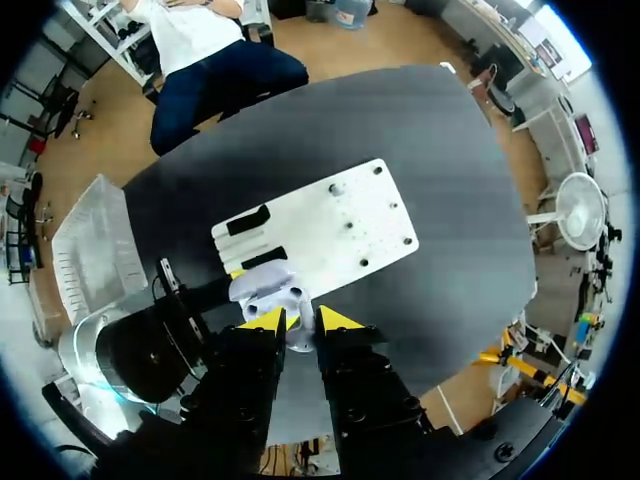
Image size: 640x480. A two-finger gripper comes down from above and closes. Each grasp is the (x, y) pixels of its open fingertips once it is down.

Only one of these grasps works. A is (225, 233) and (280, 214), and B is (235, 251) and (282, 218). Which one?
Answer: A

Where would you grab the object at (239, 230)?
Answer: [[246, 209], [257, 235]]

